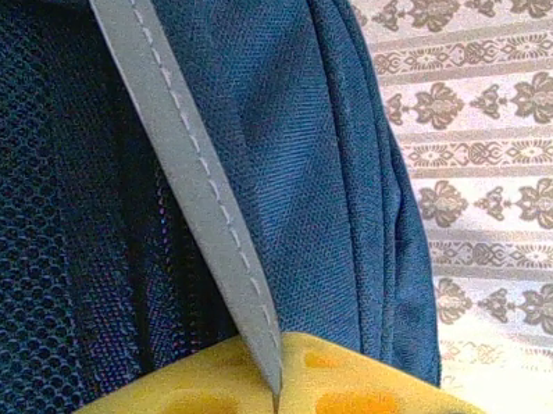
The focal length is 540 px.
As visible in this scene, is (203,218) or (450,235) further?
(450,235)

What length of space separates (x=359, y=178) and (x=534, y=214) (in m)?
0.695

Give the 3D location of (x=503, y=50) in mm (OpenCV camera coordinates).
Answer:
(311, -214, 727)

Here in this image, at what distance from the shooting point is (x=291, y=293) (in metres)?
0.102

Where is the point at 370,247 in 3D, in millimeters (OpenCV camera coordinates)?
(21, 9, 122)

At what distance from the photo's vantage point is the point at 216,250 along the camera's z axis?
69 mm

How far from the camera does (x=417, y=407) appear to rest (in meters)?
0.068

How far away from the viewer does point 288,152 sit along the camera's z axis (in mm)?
107

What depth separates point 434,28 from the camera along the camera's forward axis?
766 mm

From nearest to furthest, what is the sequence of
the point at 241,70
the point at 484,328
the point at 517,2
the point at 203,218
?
1. the point at 203,218
2. the point at 241,70
3. the point at 517,2
4. the point at 484,328

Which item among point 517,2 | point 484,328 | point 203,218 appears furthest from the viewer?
point 484,328

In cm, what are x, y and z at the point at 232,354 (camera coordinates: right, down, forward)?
(-0.7, 2.2, 8.3)

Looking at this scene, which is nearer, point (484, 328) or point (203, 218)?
point (203, 218)

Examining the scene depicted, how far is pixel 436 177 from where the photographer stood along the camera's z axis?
786 millimetres

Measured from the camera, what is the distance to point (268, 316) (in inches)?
2.80

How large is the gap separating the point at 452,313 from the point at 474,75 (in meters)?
0.339

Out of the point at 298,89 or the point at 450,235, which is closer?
the point at 298,89

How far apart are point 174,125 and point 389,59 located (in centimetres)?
78.5

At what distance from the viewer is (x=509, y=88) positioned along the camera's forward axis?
73.0cm

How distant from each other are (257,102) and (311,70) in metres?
0.018

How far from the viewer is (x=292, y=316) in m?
0.102

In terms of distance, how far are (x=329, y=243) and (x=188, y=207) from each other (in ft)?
0.162

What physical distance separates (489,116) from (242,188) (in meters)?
0.733
